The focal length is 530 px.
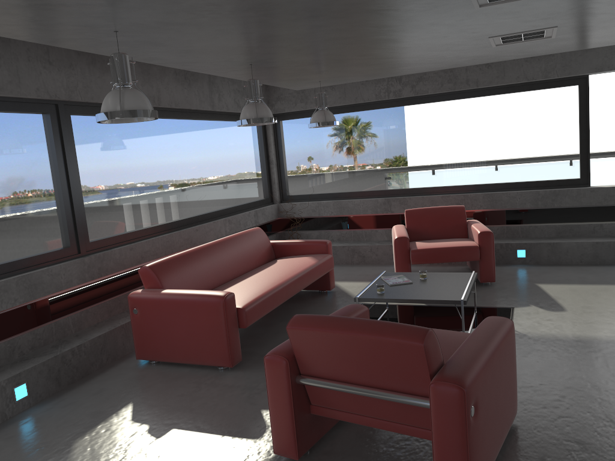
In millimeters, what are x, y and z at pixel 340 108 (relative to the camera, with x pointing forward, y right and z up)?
(8444, 528, 1938)

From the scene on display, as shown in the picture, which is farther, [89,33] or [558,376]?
[558,376]

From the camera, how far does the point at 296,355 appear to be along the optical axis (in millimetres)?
2976

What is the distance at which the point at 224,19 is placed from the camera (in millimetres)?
3350

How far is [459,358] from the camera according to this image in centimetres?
268

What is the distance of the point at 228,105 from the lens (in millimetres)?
7629

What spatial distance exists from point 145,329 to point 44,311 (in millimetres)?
891

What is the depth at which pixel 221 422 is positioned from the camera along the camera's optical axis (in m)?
3.65

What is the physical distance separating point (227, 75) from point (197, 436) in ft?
11.9

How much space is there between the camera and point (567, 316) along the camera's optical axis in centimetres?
509

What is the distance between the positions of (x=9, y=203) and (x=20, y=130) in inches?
25.8

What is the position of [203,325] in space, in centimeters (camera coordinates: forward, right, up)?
(449, -87, -80)

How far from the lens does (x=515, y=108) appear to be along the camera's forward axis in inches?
297

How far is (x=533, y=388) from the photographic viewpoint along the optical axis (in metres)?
3.73

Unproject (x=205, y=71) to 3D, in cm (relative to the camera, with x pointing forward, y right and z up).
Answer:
(520, -100, 155)

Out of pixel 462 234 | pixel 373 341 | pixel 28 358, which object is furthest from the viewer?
pixel 462 234

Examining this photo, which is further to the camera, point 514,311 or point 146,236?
point 146,236

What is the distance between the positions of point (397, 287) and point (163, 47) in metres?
2.93

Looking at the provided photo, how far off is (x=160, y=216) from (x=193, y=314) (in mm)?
2228

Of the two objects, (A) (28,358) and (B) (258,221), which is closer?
(A) (28,358)

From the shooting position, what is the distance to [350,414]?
2986 mm

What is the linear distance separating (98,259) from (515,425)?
4011mm

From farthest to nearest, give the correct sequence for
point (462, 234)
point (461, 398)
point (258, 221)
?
point (258, 221)
point (462, 234)
point (461, 398)
